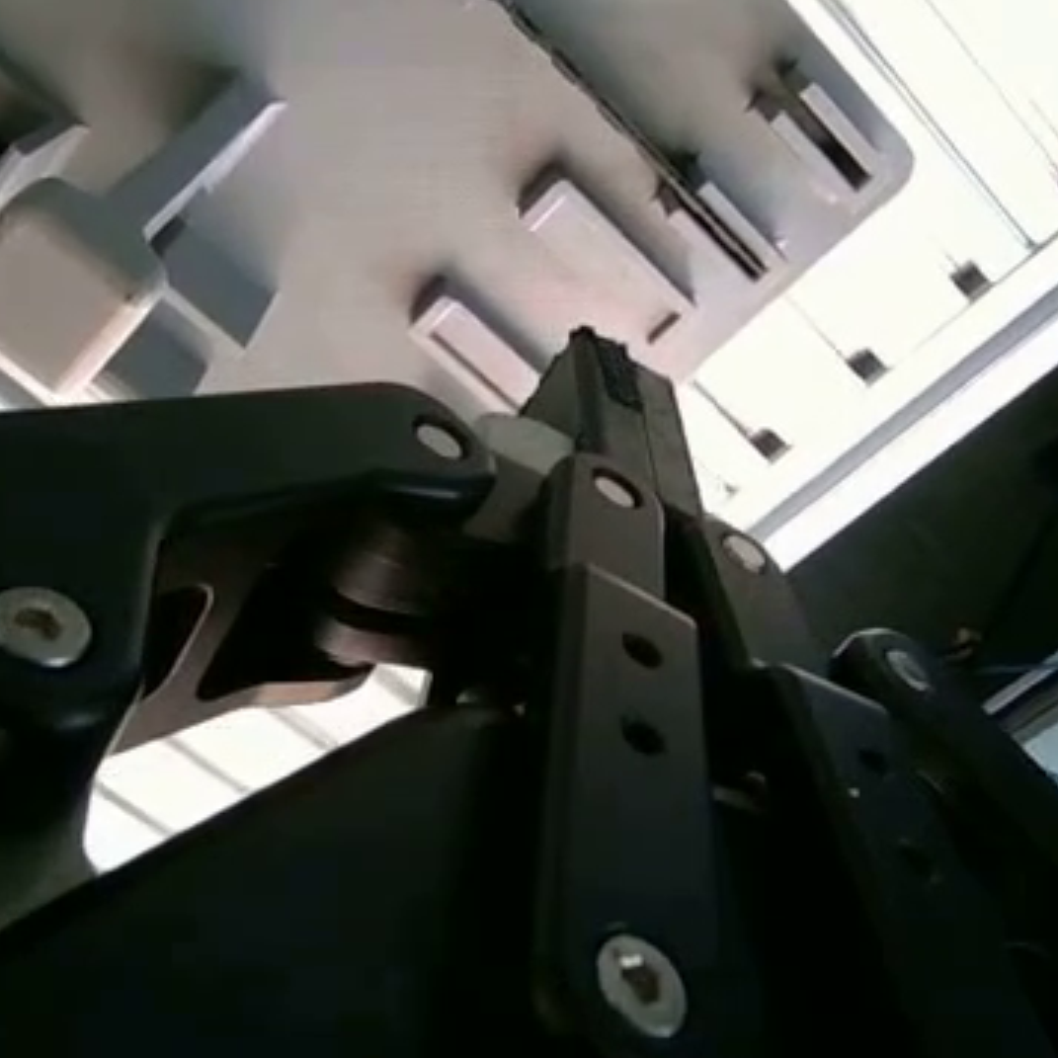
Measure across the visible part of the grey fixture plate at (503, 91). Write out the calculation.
Physical span ≈ 22.2 cm
Edge pixels: (48, 91), (857, 91)
Span in the image = 857 - 48 = 809 px
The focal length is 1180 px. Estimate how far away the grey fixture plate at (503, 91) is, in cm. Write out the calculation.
Depth = focal length · physical span / span in the image = 1180 · 22.2 / 809 = 32.4 cm
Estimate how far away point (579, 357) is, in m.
0.162
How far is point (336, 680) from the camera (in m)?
0.114
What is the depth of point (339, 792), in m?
0.078
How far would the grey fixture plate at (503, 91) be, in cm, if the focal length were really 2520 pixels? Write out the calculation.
Depth = focal length · physical span / span in the image = 2520 · 22.2 / 809 = 69.2 cm
